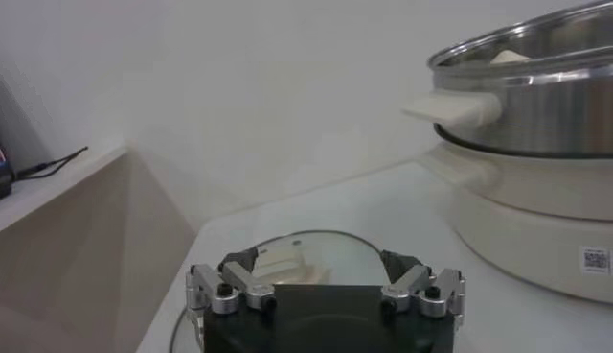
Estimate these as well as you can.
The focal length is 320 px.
The camera is separated from the point at (420, 193) by 53cm.
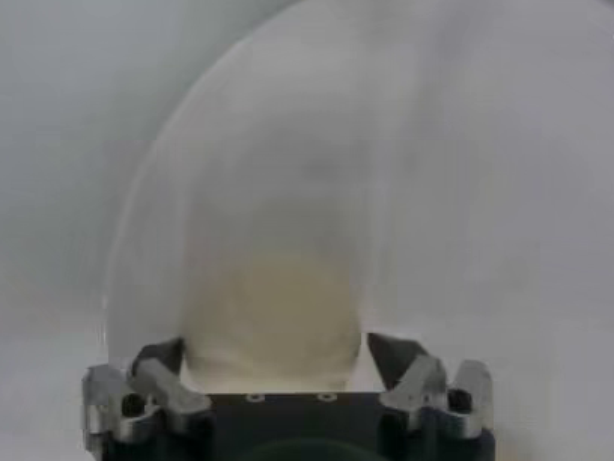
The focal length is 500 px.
The camera is separated from the point at (410, 431) by 15cm.
